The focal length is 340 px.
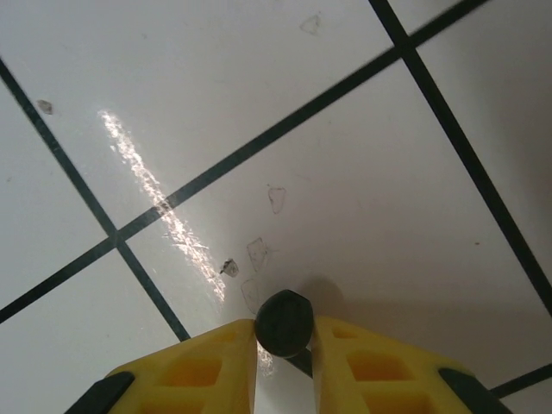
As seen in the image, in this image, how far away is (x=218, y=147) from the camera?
0.321 ft

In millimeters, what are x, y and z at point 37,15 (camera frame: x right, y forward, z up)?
(-69, 98, 57)

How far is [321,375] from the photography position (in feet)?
0.245

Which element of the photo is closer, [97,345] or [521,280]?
[521,280]

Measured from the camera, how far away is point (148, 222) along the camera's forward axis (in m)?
0.105

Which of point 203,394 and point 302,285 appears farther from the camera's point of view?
point 302,285

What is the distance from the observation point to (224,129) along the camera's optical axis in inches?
3.82

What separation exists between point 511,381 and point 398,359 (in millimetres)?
58

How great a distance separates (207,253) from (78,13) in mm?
78

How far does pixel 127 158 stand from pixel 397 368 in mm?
90

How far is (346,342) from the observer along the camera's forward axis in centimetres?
7.3

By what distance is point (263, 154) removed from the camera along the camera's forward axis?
97mm

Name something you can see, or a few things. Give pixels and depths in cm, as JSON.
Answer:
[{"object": "small black earbud", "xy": [283, 321], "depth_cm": 9.1}]

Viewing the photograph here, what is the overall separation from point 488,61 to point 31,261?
0.148 m

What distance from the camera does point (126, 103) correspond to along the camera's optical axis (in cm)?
9.9

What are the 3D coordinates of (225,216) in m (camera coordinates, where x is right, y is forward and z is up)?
(-0.015, 0.101, -0.002)

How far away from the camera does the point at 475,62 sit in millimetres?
86

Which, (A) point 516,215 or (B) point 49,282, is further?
(B) point 49,282
